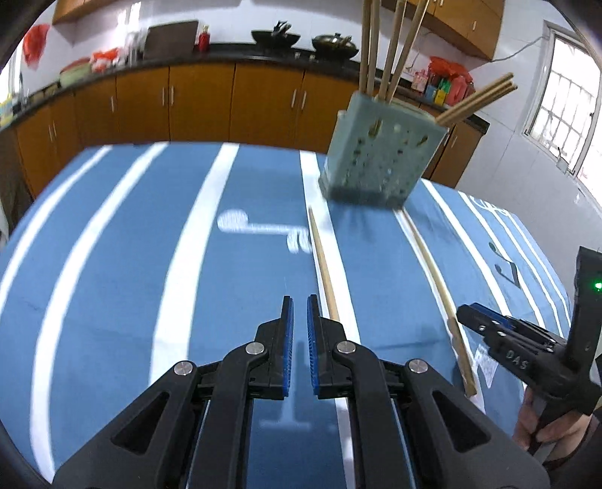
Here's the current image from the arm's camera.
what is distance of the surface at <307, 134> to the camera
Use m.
1.315m.
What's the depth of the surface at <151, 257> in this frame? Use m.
0.183m.
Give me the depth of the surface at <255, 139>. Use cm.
128.8cm.
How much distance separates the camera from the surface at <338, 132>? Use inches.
10.0in.
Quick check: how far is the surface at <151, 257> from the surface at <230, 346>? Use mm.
112mm.
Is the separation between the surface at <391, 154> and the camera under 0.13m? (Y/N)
N.
